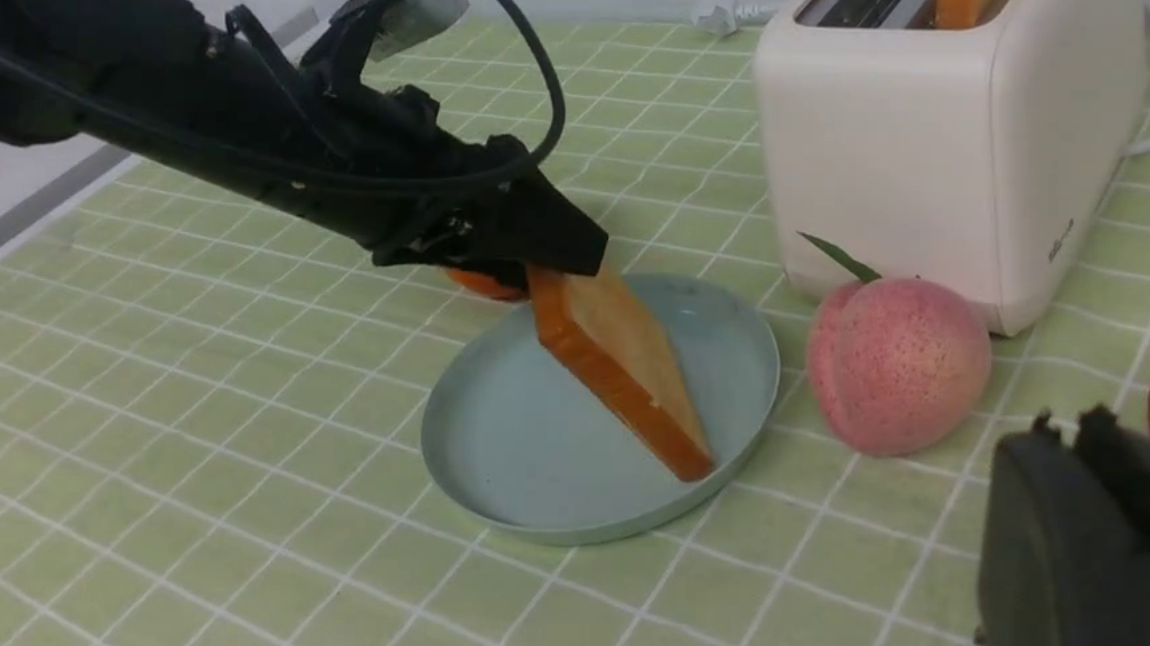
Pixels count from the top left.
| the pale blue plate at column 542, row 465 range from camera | 0.598m. |
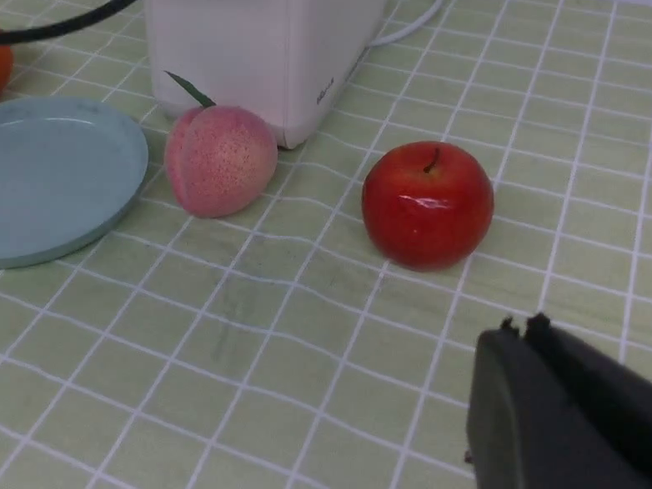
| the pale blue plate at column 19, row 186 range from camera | 0.579m. |
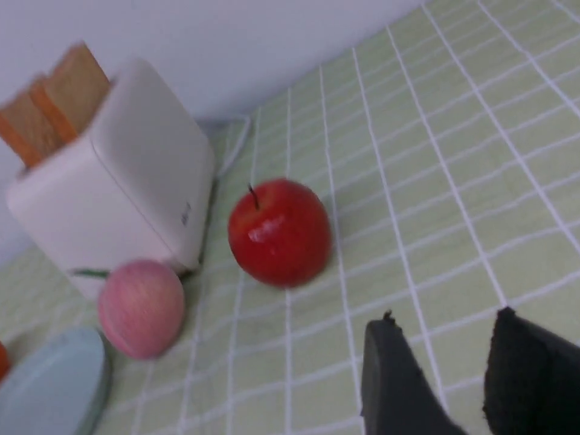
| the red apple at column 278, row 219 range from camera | 0.402m. |
